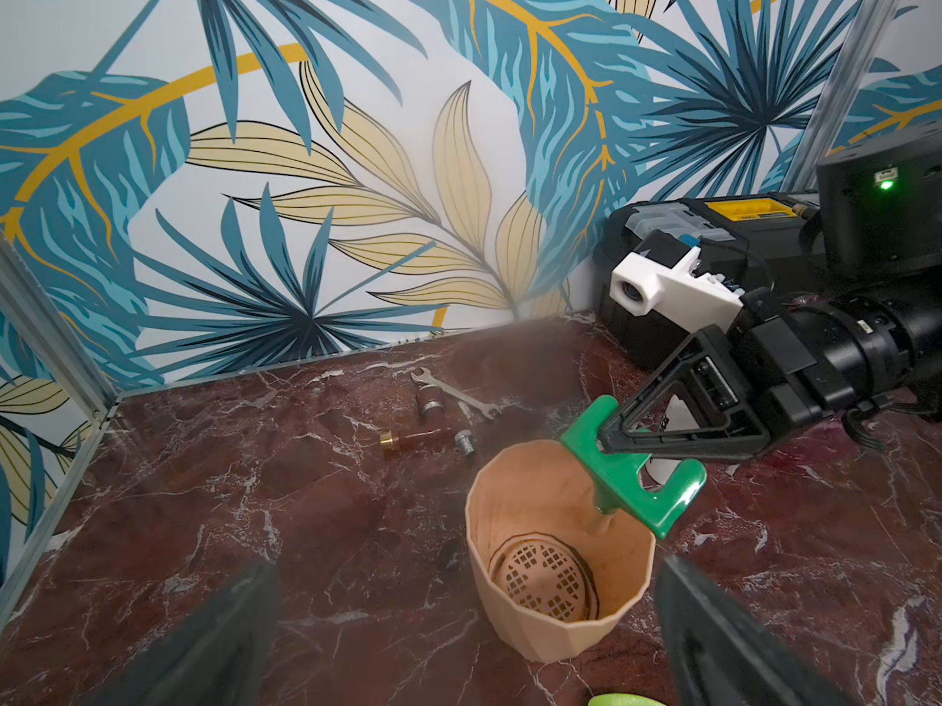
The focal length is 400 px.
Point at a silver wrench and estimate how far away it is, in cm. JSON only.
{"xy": [494, 410], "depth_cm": 54.4}
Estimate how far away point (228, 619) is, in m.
0.08
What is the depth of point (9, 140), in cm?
41.8
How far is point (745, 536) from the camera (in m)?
0.41
